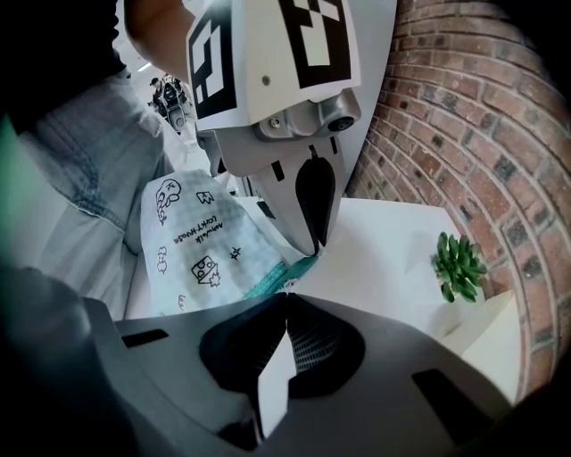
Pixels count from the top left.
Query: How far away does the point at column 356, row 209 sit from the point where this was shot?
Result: 0.194 metres
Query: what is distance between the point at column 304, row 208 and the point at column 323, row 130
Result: 0.071 metres
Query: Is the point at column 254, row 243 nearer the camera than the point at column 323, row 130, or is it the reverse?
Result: the point at column 323, row 130
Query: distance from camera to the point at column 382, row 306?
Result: 0.114 metres
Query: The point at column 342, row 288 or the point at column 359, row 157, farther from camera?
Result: the point at column 359, row 157
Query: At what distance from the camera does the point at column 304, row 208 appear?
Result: 0.122 metres
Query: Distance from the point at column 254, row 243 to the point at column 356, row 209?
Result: 0.158 metres
